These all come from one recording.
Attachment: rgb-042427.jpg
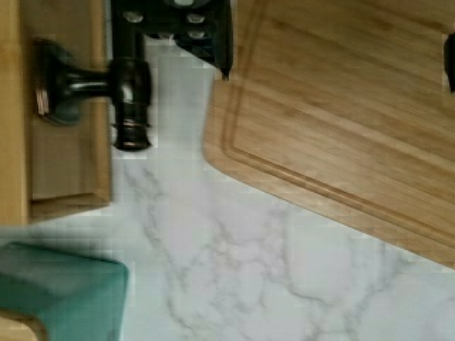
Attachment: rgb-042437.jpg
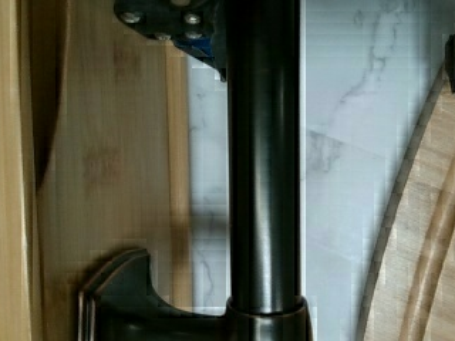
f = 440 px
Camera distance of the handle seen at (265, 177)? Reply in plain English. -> The camera is 12 centimetres from the handle seen at (265, 177).
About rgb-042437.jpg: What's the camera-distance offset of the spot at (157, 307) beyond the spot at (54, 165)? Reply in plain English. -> By about 3 centimetres.
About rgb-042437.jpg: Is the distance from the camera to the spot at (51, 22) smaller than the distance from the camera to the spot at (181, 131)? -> yes
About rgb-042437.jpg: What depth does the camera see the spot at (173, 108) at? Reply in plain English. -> Approximately 20 centimetres.
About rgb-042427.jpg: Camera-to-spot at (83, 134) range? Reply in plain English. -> 33 centimetres, roughly.
